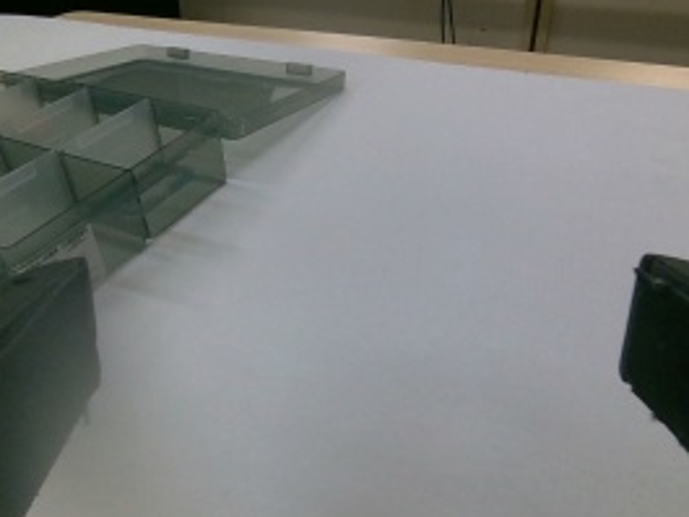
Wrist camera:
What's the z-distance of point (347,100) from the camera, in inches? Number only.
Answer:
15
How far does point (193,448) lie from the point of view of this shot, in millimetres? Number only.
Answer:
177
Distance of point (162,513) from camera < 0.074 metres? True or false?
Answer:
false
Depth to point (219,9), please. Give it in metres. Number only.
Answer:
1.67
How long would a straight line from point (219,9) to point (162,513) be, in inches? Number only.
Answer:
69
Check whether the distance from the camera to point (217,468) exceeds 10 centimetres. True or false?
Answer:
true
